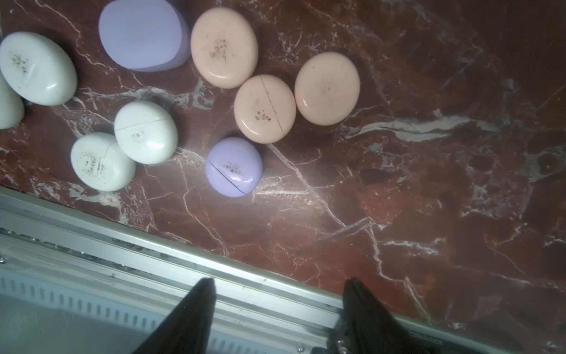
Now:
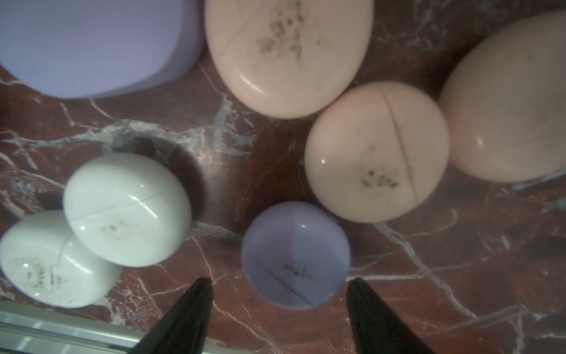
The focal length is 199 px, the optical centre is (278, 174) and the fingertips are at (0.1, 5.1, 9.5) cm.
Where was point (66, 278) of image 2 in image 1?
[106, 166]
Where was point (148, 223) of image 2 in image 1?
[156, 134]
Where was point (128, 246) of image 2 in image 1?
[144, 147]
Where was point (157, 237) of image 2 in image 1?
[159, 143]
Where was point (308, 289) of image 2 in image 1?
[238, 181]
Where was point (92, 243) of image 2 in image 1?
[125, 144]
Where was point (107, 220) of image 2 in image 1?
[135, 130]
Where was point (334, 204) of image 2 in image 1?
[246, 131]
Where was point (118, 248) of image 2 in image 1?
[138, 149]
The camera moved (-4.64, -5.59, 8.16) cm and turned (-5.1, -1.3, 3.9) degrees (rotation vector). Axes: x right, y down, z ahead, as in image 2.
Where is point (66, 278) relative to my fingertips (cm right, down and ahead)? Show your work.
Same point in image 1: (106, 166)
Lens distortion: small
Without the rotation = (106, 166) rotated by (5.1, 1.3, -3.9) degrees = (112, 160)
Shift in y = 160 - 278 = -118 px
Pixels from centre = 160 - 174 = -14 px
Depth = (focal length * move down - pixels from centre * move ahead) / shift = (199 * (-5.59) - (-14) * 8.16) / (-118) = (-1112.41 - (-114.24)) / (-118) = -998.17 / (-118) = 8.5 cm
Right of the camera ~ -9.1 cm
Down from the camera ~ 4.2 cm
From the fingertips = (right, down, depth) - fingertips = (-9.1, 4.2, 8.5) - (0.1, 5.1, 9.5) = (-9.2, -0.9, -1.0) cm
Would closing now pinch that exact spot? no
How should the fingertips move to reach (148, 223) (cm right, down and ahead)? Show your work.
Same point in image 1: (156, 134)
Lens distortion: small, but non-square pixels can throw off triangulation
Depth by eye ~ 8.0 cm
Right of the camera ~ -5.2 cm
Down from the camera ~ 1.8 cm
From the fingertips = (right, down, depth) - fingertips = (-5.2, 1.8, 8.0) - (0.1, 5.1, 9.5) = (-5.3, -3.3, -1.5) cm
Would closing now pinch that exact spot? no
